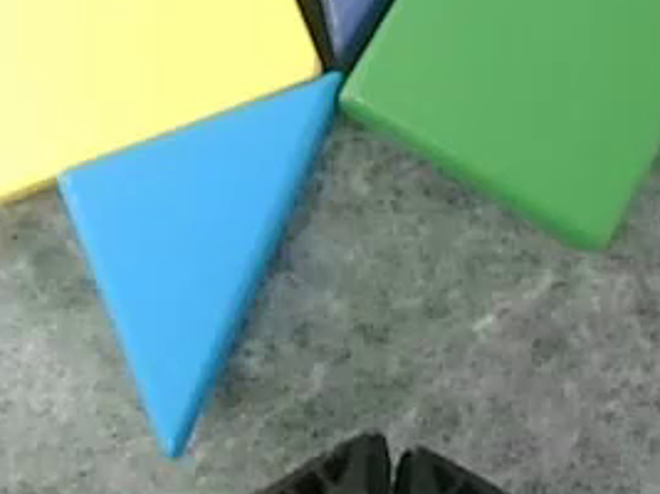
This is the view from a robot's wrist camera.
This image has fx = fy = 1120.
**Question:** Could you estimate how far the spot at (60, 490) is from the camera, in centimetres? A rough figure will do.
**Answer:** 14 cm

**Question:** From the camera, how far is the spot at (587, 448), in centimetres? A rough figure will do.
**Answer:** 13 cm

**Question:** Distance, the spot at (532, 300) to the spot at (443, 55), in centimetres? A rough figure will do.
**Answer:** 3 cm

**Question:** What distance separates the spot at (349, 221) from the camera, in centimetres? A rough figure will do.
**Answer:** 14 cm

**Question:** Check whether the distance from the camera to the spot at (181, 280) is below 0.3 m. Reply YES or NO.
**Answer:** YES

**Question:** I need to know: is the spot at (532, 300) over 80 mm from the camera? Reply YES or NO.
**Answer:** YES

